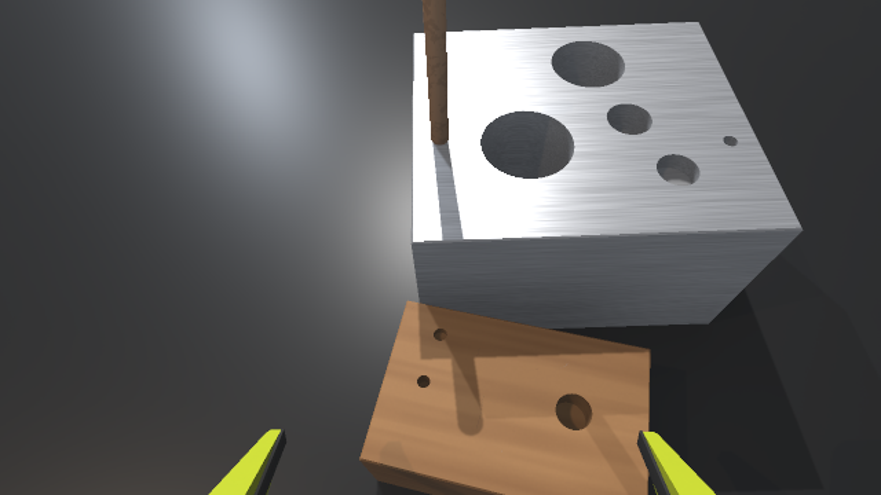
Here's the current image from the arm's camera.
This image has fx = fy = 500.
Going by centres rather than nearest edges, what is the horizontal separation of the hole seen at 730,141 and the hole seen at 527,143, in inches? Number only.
2.6
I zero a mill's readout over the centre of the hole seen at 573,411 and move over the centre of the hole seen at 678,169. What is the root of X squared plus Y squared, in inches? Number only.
3.1
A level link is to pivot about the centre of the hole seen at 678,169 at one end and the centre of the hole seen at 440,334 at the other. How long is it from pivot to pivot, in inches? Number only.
3.5
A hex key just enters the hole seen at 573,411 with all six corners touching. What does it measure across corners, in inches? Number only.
0.4
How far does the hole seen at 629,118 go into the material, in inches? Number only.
0.5
